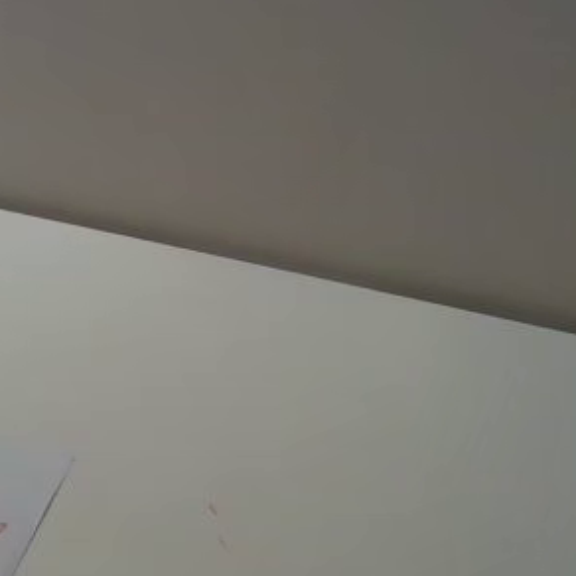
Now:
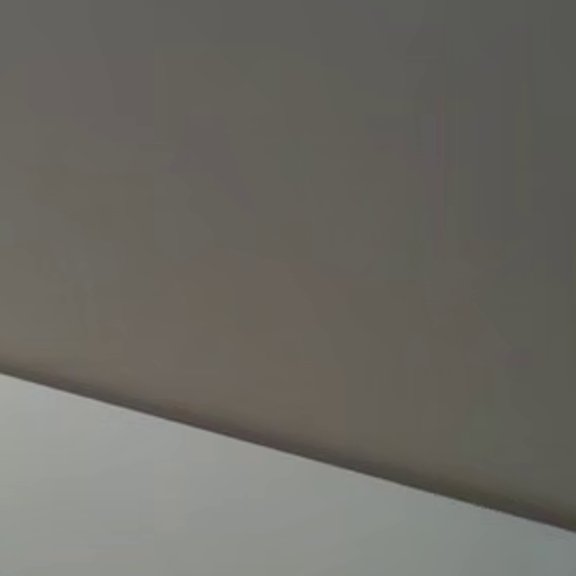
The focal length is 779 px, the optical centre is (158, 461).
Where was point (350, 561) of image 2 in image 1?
[331, 360]
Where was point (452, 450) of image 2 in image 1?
[423, 248]
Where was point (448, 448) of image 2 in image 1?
[419, 246]
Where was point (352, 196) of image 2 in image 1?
out of view
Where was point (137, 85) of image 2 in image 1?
out of view
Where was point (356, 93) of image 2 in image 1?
out of view
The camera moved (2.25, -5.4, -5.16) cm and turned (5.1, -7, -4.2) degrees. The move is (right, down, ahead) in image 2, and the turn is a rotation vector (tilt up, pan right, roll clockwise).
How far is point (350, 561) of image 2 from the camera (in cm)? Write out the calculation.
In image 1: (331, 360)
Lens distortion: small
With the camera's turn undone = (331, 360) rotated by (-5.1, 7, 4.2) degrees = (437, 444)
Shift in y = 444 - 561 = -117 px
Pixels from centre = 444 - 461 = -17 px
Depth = (focal length * move down - pixels from centre * move ahead) / shift = (779 * (-5.4) - (-17) * (-5.16)) / (-117) = (-4206.6 - 87.72) / (-117) = -4294.32 / (-117) = 36.7 cm
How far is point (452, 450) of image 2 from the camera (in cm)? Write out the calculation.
In image 1: (423, 248)
Lens distortion: small
With the camera's turn undone = (423, 248) rotated by (-5.1, 7, 4.2) degrees = (541, 336)
Shift in y = 336 - 450 = -114 px
Pixels from centre = 336 - 461 = -125 px
Depth = (focal length * move down - pixels from centre * move ahead) / shift = (779 * (-5.4) - (-125) * (-5.16)) / (-114) = (-4206.6 - 645) / (-114) = -4851.6 / (-114) = 42.6 cm
